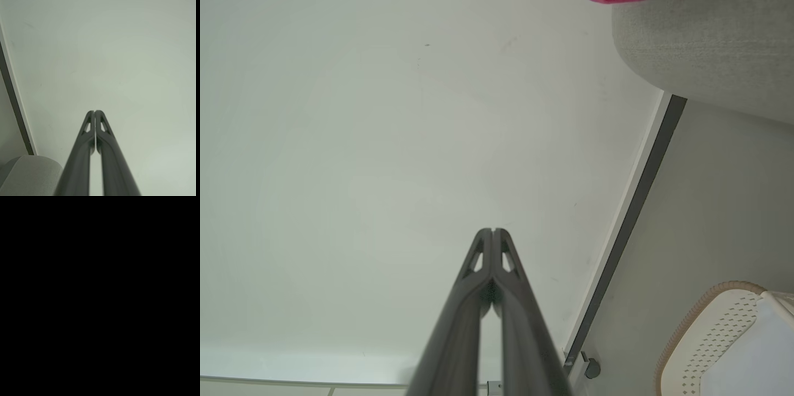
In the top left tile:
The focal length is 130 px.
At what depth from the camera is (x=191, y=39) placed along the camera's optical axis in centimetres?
60.2

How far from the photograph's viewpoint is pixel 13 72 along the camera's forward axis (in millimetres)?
665

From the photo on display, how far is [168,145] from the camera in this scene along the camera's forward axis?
88.8cm

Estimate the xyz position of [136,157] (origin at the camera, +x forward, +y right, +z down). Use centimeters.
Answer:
(94.7, 27.7, 43.5)

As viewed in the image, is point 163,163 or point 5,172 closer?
point 5,172

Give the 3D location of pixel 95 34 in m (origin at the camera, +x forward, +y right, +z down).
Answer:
(0.592, -0.014, -0.281)

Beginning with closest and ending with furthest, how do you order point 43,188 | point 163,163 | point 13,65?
point 43,188, point 13,65, point 163,163

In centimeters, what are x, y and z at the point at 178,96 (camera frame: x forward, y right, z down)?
(72.8, 43.5, -0.6)

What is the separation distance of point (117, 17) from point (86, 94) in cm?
38.1

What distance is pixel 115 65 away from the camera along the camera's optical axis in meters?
0.66

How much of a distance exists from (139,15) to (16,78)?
656mm

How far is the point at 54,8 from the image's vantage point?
54.6 centimetres

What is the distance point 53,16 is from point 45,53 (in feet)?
0.53

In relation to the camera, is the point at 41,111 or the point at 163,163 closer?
the point at 41,111

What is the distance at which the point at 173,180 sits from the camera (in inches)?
42.12

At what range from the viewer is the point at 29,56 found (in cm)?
63.0

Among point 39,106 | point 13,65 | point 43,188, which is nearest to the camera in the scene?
point 43,188

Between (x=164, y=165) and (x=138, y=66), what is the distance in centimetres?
79.7

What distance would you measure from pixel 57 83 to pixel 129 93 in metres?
0.39

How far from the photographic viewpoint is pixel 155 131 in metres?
0.84

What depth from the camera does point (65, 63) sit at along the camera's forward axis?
25.51 inches

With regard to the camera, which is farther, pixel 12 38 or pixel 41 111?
pixel 41 111

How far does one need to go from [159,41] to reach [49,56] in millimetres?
509
